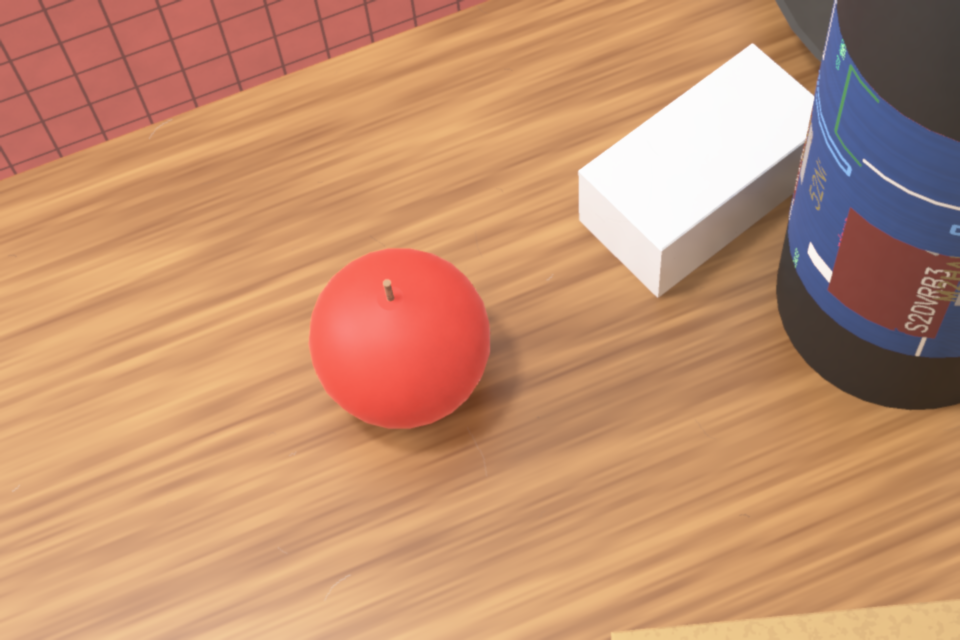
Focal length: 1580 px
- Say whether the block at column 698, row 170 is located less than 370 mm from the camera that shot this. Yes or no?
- no
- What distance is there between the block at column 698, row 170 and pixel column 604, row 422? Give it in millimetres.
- approximately 92 mm
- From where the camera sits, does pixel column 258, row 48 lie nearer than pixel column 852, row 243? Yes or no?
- no
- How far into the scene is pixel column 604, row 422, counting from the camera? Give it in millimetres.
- approximately 534 mm
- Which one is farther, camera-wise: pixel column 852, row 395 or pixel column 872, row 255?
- pixel column 852, row 395
